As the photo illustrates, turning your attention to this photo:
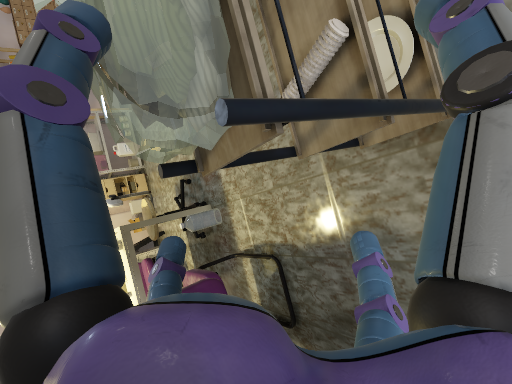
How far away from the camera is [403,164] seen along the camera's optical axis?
3.193ft

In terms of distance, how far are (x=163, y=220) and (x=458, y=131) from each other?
2279 millimetres

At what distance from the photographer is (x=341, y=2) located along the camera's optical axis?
0.607 m

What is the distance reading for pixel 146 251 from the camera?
3.781 meters

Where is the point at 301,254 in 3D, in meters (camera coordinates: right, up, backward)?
(0.262, -0.359, -1.534)

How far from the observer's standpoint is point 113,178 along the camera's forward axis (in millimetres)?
3893

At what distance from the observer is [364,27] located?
576 mm

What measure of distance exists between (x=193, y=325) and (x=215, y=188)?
7.469 ft

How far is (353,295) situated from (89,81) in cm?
140.6

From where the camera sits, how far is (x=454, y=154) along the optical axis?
63mm

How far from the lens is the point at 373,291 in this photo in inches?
6.45

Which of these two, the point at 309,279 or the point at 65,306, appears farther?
the point at 309,279

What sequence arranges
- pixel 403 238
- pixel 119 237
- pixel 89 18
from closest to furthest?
pixel 89 18
pixel 403 238
pixel 119 237

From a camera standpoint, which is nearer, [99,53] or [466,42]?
[466,42]

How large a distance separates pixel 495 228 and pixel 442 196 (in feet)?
0.041

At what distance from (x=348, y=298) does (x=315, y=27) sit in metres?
1.175

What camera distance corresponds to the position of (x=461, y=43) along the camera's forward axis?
0.081m

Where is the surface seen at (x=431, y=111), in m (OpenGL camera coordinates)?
(0.423, 0.194, -0.642)

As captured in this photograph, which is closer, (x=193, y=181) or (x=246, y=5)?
(x=246, y=5)

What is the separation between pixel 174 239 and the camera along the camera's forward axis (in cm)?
21.5

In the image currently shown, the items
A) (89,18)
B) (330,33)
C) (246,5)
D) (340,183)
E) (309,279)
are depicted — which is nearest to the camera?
(89,18)

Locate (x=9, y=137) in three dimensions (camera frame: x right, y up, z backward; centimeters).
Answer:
(-5.6, 1.2, -6.0)

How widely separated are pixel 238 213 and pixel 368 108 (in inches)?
63.98
